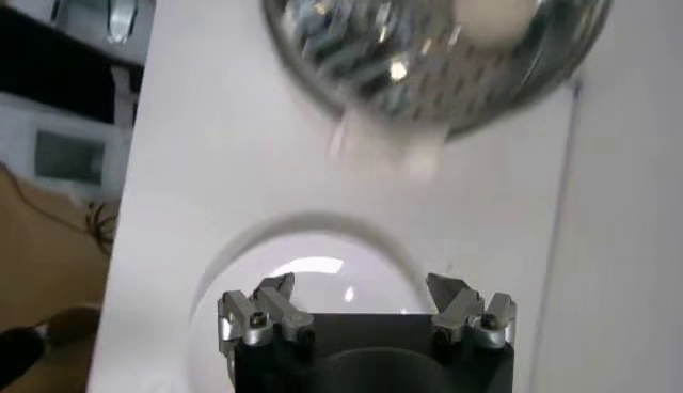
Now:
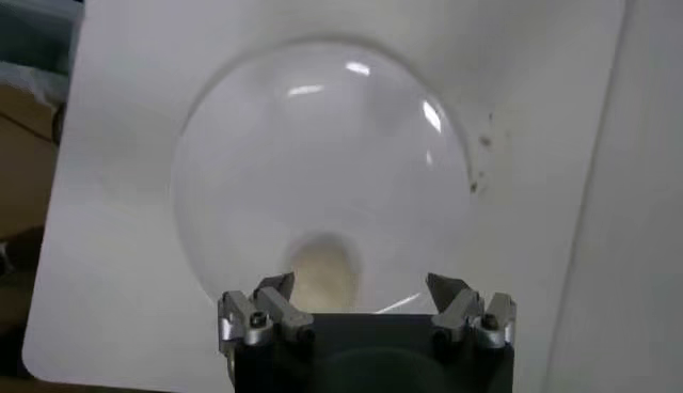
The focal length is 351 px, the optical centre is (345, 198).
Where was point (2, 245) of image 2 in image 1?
[43, 327]
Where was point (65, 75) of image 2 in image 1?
[99, 183]
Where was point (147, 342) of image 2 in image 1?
out of view
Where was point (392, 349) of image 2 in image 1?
on the gripper
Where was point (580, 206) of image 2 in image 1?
[536, 335]
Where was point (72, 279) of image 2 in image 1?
out of view
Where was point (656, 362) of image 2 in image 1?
out of view
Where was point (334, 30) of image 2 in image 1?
[314, 209]
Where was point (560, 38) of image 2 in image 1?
[508, 195]
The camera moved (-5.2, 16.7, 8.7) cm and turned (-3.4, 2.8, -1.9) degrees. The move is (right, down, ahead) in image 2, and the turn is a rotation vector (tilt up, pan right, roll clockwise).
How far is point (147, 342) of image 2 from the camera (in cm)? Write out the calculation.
Match in image 1: out of view, so can't triangulate
Estimated depth: about 36.9 cm
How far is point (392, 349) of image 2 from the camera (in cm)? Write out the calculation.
Match in image 1: it moves with the camera, so can't triangulate
Estimated depth: about 13.9 cm
